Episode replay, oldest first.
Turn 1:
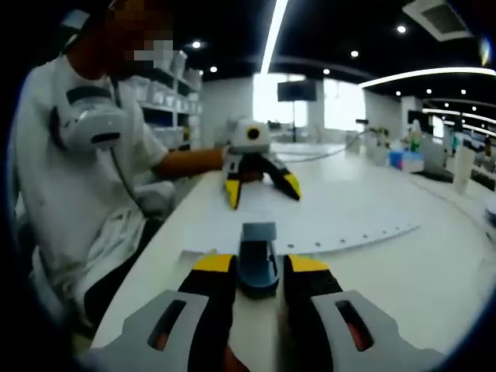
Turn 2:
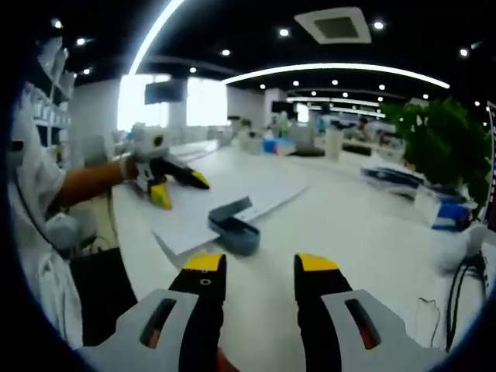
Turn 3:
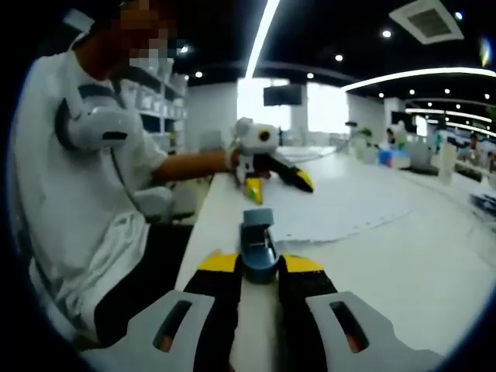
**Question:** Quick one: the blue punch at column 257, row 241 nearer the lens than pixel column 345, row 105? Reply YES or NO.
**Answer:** YES

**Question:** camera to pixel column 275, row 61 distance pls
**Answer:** approximately 3.333 metres

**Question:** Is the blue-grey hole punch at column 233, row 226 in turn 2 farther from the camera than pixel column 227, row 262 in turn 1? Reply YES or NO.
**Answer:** YES

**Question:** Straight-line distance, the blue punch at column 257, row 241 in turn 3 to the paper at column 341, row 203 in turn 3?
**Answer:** approximately 0.172 metres

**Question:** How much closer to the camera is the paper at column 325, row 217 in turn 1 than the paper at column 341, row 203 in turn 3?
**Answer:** 0.037 metres

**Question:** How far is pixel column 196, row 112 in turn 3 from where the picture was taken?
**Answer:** approximately 4.243 metres

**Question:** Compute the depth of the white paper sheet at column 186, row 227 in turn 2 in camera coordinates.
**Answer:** approximately 0.186 metres

